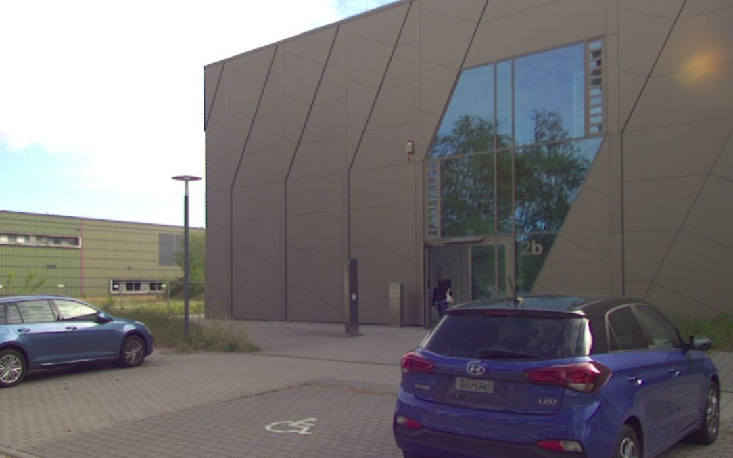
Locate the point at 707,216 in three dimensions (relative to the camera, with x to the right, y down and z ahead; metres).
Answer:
(7.73, -0.23, 16.88)

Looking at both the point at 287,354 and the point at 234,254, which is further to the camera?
the point at 234,254

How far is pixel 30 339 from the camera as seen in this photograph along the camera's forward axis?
1053cm

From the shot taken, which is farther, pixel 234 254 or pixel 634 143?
pixel 234 254

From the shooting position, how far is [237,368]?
12.2 metres

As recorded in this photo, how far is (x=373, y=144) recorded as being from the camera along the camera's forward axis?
2207 centimetres

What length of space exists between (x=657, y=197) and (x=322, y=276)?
10254 mm

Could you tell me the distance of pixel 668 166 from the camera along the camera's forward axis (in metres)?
17.4

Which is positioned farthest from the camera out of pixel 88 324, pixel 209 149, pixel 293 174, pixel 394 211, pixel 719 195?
pixel 209 149

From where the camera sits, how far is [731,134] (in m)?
16.8

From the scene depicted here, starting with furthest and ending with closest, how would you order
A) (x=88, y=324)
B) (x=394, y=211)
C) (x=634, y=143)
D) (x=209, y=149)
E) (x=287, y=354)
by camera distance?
(x=209, y=149), (x=394, y=211), (x=634, y=143), (x=287, y=354), (x=88, y=324)

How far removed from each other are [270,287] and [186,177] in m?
8.44

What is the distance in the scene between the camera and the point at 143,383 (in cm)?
1051

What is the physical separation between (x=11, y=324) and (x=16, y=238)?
71.4 metres

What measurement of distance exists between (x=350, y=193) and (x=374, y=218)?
4.40 ft

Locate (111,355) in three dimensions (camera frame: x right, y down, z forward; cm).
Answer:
(-477, 229, 1197)

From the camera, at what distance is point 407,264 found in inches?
829

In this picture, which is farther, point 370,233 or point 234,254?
point 234,254

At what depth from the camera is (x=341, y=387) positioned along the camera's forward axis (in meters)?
10.1

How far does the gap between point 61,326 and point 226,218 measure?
14.6 meters

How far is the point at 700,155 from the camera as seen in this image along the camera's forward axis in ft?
55.9

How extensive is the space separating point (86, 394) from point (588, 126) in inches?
555

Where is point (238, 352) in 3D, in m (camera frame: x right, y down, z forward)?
(-2.87, 2.68, 14.74)
